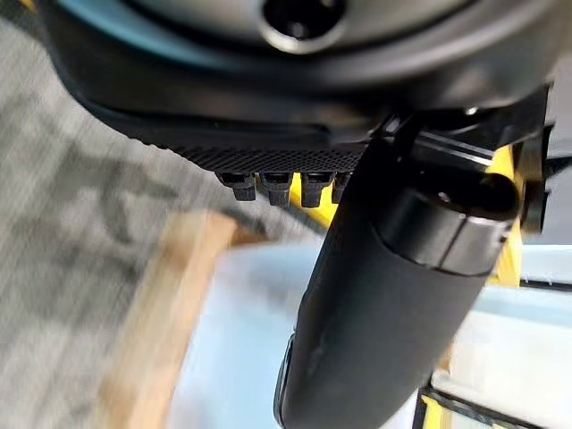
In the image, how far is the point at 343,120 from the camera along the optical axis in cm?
5.5

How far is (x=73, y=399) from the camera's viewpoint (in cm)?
53.5

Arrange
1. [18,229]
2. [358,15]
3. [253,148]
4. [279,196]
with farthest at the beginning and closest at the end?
[18,229] > [279,196] > [253,148] > [358,15]

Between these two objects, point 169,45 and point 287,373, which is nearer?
point 169,45

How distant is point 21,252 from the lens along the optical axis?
47.3cm

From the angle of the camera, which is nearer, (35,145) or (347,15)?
(347,15)

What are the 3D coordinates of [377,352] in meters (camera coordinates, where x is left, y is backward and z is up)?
(-0.019, -0.065, -0.031)

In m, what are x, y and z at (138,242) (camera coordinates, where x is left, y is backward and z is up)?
(0.356, -0.600, -0.039)

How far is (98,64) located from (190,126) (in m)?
0.018

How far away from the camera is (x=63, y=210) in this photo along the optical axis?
51.2cm

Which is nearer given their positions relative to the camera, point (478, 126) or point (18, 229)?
point (478, 126)

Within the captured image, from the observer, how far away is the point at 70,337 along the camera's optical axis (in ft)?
1.739

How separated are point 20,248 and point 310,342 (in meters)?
0.636

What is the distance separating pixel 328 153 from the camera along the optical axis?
76mm

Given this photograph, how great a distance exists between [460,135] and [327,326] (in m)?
0.052

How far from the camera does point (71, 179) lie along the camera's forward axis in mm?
517

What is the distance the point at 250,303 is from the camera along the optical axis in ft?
1.190

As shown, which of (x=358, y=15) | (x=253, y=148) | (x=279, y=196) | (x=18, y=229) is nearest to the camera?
(x=358, y=15)

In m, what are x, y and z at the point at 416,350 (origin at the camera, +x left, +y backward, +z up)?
(-0.027, -0.064, -0.030)

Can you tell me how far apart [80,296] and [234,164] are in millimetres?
635

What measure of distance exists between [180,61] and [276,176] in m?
0.081

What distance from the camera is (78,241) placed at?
53.2 centimetres

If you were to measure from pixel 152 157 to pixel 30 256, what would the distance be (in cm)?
29.0
